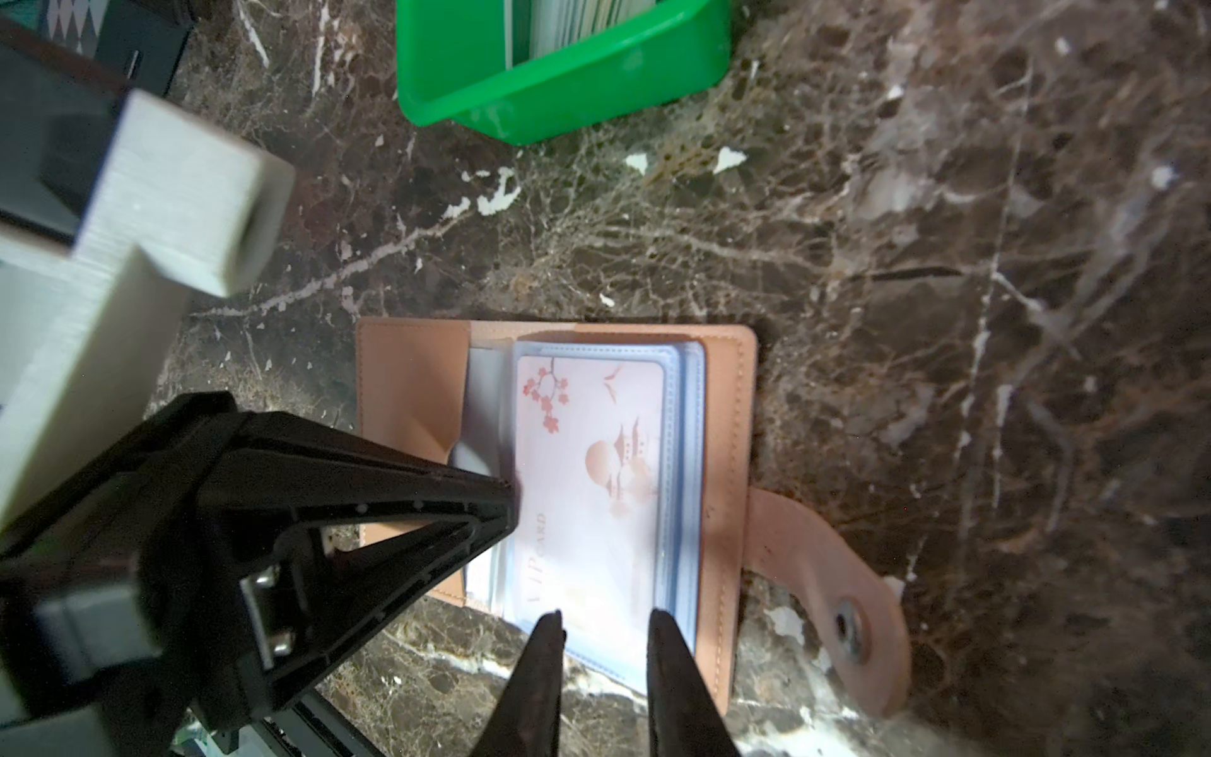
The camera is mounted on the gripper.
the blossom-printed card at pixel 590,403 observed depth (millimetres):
131
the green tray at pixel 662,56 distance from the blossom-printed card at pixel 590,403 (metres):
0.086
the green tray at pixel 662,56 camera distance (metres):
0.101
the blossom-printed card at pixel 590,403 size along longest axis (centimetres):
8.9
